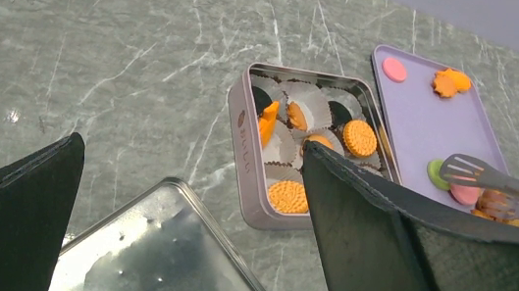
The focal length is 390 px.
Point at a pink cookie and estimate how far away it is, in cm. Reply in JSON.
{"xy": [394, 69], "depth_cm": 62.5}
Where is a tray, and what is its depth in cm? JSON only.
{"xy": [429, 127], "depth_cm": 58.9}
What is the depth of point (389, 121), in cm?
56.5
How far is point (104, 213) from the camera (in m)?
0.367
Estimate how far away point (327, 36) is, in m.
0.619
